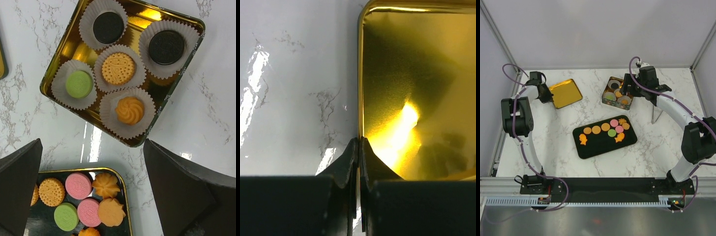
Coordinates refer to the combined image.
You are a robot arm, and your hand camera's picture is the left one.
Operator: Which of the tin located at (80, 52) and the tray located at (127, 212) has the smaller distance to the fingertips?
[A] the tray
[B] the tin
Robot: A
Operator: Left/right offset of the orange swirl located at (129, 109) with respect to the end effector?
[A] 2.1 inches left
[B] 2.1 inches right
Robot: B
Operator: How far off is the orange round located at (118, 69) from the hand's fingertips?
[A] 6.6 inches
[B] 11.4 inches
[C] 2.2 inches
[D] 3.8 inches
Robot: A
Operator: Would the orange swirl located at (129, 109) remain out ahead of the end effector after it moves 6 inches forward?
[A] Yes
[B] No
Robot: B
